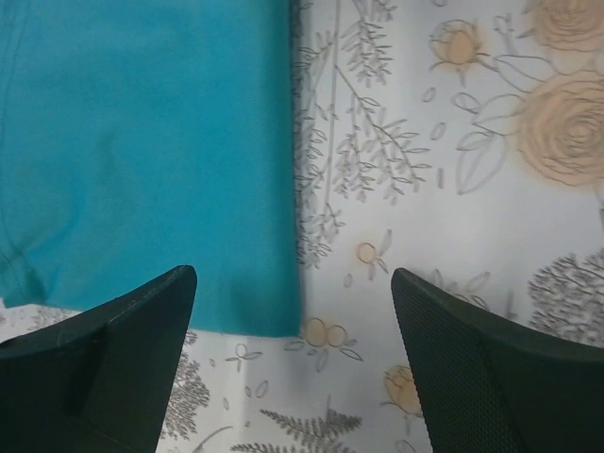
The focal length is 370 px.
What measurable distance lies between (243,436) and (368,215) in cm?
12.4

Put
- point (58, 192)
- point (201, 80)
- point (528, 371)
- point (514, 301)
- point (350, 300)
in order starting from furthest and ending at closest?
point (58, 192)
point (201, 80)
point (350, 300)
point (514, 301)
point (528, 371)

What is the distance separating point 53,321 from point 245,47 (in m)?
0.214

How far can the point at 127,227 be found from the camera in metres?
0.198

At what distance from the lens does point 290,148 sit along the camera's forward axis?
16.6cm

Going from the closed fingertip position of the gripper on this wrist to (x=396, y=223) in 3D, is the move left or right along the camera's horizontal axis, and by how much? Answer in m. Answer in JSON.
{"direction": "right", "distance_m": 0.044}

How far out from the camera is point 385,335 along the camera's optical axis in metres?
0.154

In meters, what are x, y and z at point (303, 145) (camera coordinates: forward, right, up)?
(0.171, 0.004, 0.039)

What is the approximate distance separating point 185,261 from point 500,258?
0.139 m

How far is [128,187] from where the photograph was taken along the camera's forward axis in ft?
0.645

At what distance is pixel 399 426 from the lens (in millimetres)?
151

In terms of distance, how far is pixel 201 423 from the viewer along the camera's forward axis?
0.192 meters

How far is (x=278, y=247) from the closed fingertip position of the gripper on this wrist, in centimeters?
1.8

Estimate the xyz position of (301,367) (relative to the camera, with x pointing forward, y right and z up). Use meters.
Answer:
(0.169, 0.003, -0.063)

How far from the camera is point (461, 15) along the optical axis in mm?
144

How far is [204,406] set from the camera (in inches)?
7.54

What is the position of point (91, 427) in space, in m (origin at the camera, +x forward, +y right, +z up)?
(0.075, -0.042, -0.041)

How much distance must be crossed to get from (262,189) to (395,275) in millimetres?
68

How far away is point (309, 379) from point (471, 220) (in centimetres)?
9.8

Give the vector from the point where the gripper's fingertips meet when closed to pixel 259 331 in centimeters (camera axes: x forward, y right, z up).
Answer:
(2.0, -1.5, -2.9)

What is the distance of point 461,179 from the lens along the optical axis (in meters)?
0.143

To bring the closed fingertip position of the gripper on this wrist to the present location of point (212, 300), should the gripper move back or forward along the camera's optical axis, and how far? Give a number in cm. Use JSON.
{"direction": "forward", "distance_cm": 2.8}

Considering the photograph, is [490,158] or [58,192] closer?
[490,158]

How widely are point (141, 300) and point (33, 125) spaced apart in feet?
0.634

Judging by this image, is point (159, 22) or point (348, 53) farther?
point (159, 22)

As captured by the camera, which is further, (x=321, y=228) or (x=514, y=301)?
(x=321, y=228)

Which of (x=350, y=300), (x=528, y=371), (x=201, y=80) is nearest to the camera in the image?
(x=528, y=371)
